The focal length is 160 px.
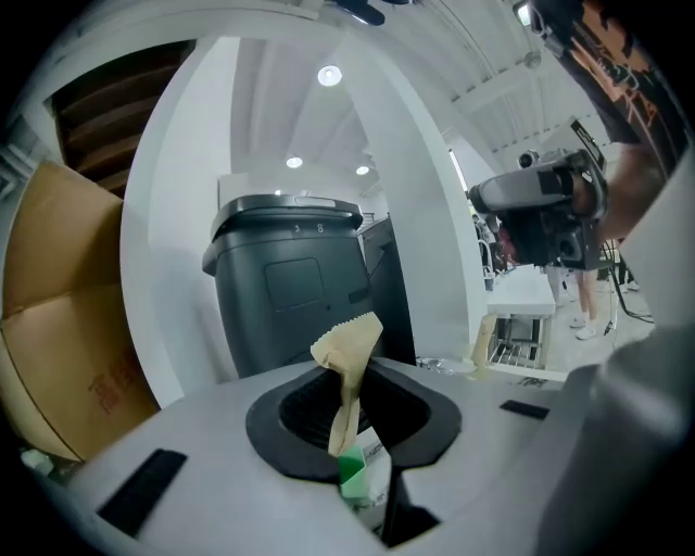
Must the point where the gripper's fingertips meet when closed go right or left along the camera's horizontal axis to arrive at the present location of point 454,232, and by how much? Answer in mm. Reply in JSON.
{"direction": "right", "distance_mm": 307}

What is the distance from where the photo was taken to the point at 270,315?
0.388 metres

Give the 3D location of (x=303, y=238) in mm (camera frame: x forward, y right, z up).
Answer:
(468, -137, 112)

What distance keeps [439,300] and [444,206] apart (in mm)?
307

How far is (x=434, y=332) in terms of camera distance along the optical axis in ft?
1.793

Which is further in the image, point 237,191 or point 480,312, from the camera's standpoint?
point 237,191

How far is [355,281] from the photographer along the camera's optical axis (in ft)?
1.889

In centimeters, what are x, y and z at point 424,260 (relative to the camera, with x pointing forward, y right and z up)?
(54.7, 26.1, 5.7)

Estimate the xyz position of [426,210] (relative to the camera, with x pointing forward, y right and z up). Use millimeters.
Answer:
(501, 257, 223)

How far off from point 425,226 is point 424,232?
23mm

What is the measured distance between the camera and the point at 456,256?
1.460 feet

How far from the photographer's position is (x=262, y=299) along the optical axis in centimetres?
38.3

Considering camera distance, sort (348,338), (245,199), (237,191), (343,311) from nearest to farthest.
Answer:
(348,338) < (245,199) < (343,311) < (237,191)

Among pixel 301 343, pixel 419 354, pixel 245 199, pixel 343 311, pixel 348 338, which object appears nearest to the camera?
pixel 348 338

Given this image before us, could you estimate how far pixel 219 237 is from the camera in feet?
1.223

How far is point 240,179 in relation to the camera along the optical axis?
3.892 feet

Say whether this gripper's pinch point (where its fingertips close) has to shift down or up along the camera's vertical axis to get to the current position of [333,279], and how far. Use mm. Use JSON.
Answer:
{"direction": "up", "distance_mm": 43}

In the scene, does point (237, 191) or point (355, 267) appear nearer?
point (355, 267)

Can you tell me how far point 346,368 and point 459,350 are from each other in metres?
0.571

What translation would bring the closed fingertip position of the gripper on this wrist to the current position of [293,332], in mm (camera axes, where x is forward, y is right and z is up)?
(301, -157, -97)

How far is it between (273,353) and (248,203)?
37.9 centimetres

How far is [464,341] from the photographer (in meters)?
0.453

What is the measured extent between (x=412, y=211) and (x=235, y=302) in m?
0.626

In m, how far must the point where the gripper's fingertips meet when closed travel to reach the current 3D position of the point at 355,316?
0.446

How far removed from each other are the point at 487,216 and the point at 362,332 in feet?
0.429

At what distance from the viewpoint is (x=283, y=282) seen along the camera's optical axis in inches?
16.46

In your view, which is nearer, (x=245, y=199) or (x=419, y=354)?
(x=245, y=199)
